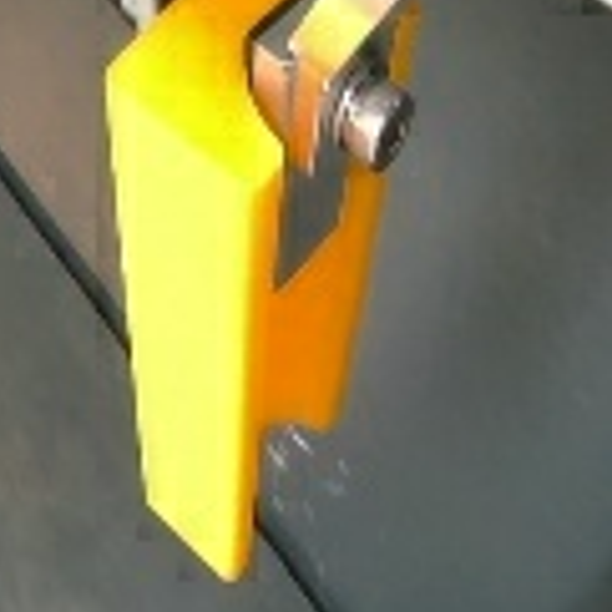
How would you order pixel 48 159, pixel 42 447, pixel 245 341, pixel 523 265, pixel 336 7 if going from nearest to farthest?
pixel 336 7
pixel 245 341
pixel 523 265
pixel 42 447
pixel 48 159

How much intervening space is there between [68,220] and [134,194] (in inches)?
14.03

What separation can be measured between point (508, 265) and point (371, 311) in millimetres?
65

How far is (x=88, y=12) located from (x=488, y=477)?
0.291 metres

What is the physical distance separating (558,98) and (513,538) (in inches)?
5.67

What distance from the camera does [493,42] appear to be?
356 mm

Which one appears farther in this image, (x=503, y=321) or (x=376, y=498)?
(x=376, y=498)

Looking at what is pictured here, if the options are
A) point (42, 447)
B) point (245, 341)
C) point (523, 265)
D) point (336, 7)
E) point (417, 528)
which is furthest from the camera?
point (42, 447)

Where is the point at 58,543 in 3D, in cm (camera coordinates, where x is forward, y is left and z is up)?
(39.5, 12.8, -9.3)

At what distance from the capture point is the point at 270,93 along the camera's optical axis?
11.5cm

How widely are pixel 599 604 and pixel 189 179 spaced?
0.279 m

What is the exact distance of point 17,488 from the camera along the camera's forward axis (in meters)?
0.403

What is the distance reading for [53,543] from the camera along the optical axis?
0.394 meters

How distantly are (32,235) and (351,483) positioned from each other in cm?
22.1

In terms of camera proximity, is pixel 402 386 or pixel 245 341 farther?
pixel 402 386

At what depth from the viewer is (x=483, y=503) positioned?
0.368 meters

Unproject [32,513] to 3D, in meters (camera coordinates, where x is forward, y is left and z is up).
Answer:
(0.399, 0.143, -0.082)

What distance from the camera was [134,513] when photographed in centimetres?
40.4

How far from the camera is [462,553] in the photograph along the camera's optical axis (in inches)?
14.70

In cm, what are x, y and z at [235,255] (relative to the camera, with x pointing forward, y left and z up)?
(12.2, 1.1, 0.6)

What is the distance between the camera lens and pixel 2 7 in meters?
0.479

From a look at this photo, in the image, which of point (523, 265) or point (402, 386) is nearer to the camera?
point (523, 265)

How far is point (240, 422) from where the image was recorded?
0.489ft
